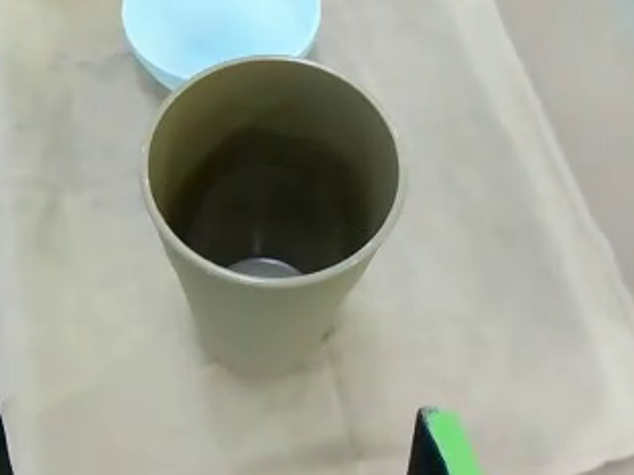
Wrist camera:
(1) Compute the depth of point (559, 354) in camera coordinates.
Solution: About 37.2 centimeters.
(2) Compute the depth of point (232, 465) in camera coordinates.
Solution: About 34.1 centimeters.
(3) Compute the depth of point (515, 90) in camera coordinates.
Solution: About 46.5 centimeters.
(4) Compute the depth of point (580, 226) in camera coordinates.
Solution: About 42.6 centimeters.
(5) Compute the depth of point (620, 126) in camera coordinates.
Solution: About 46.2 centimeters.
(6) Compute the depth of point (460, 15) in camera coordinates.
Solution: About 48.5 centimeters.
